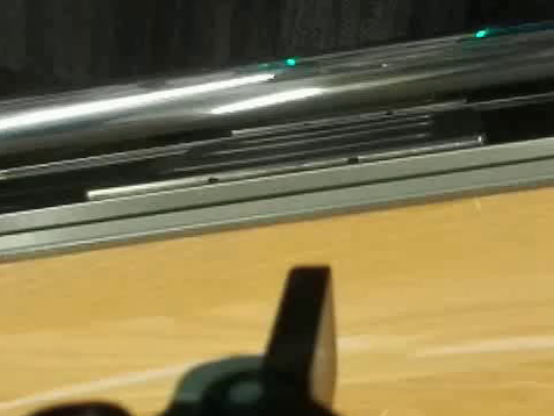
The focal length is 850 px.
**What is the distance between the camera and the metal handle at x=397, y=76?**
36.7 cm

**camera to the spot at pixel x=222, y=42 longer than camera to the spot at pixel x=265, y=198? True or false?**
True

**What distance is the spot at pixel x=127, y=56 from the camera at?**
118.8 cm

**For this image, determine the depth of the spot at pixel x=397, y=277.**
35.3 cm

